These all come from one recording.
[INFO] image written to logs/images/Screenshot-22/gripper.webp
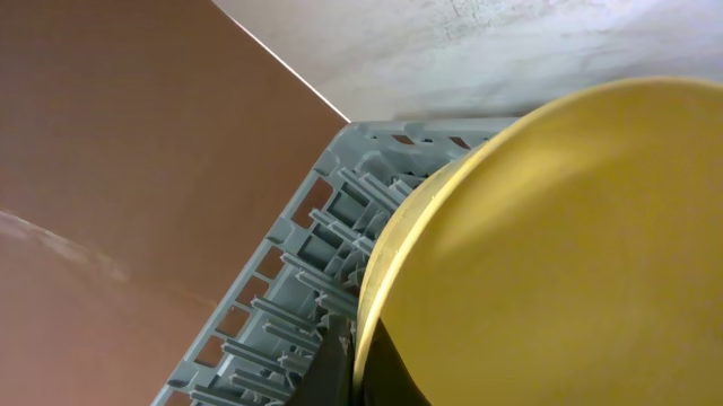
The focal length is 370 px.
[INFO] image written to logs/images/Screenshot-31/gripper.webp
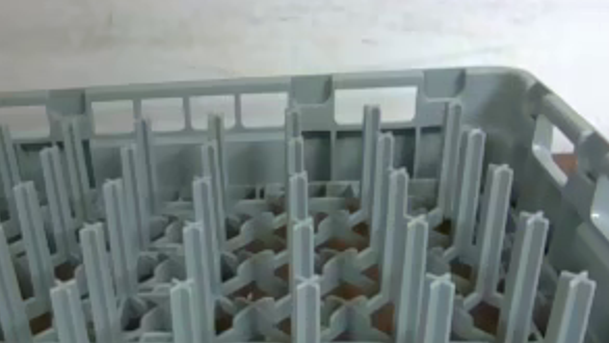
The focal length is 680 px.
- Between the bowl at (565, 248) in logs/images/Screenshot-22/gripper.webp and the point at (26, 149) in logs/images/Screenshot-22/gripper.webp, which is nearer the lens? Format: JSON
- {"value": "bowl at (565, 248) in logs/images/Screenshot-22/gripper.webp"}
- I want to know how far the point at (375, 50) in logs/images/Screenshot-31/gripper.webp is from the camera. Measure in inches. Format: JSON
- {"value_in": 24.0}
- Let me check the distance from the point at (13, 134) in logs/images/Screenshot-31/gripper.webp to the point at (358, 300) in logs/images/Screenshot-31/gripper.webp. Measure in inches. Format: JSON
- {"value_in": 13.6}
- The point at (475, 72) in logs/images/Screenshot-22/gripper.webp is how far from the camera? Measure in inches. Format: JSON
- {"value_in": 14.0}
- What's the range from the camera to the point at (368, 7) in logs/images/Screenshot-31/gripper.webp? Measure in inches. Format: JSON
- {"value_in": 23.5}
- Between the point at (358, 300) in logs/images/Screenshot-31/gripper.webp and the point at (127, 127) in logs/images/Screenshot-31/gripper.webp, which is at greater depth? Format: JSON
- {"value": "point at (127, 127) in logs/images/Screenshot-31/gripper.webp"}
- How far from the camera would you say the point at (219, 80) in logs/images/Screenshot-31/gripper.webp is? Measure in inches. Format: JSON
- {"value_in": 22.2}
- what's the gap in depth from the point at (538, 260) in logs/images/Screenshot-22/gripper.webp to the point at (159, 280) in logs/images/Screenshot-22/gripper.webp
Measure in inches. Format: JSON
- {"value_in": 18.7}
